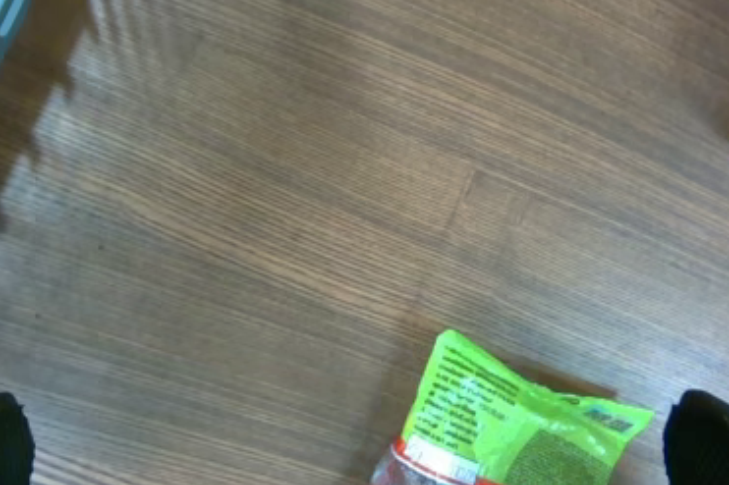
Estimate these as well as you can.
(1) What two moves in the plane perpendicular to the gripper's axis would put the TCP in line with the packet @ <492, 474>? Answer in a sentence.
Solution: Aligning the claw with the packet @ <492, 474> in the gripper frame takes 7.5 cm right and 20.5 cm down.
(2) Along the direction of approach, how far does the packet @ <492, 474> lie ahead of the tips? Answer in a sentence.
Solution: Along the gripper's pointing direction, the packet @ <492, 474> lies ahead of the fingertips by 16.9 cm.
